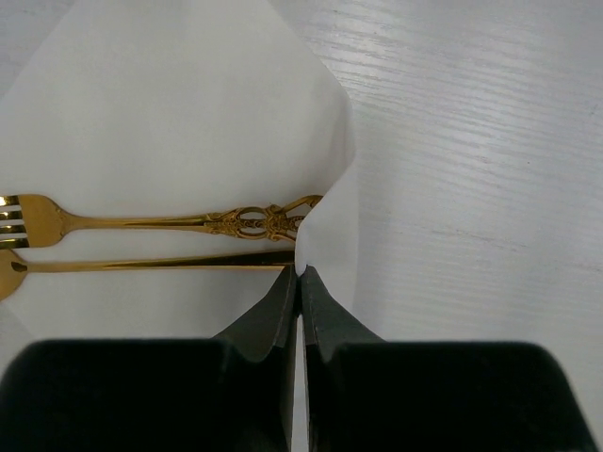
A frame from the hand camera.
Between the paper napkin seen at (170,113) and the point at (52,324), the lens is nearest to the paper napkin seen at (170,113).
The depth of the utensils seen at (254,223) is 7.0 in.
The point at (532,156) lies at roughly 6.4 in from the camera.
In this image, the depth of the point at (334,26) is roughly 6.0 in.
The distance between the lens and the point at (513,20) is 5.9 in.
